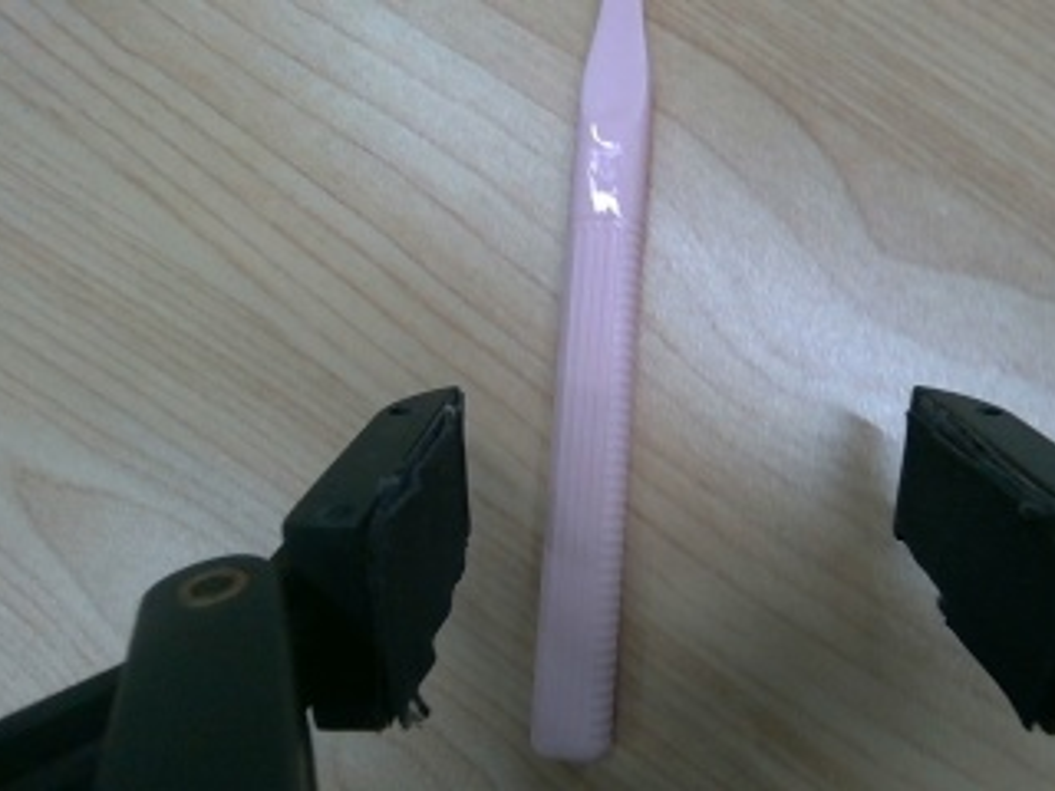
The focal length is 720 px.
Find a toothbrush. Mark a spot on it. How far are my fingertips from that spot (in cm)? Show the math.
Where the fingertips would meet: pixel (678, 436), depth ~ 11.2 cm
Toothbrush: pixel (591, 430), depth ~ 12.1 cm
Ahead = object depth - fingertip depth = 12.1 - 11.2 = 0.9 cm
Right of the fingertips ~ -1.4 cm
Down from the fingertips ~ -0.1 cm
Straight-line distance = sqrt(ahead**2 + right**2 + down**2) = sqrt(0.9**2 + (-1.4)**2 + (-0.1)**2) = 1.7 cm
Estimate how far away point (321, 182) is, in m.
0.132
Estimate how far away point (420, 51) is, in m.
0.133
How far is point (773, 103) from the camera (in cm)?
12.6
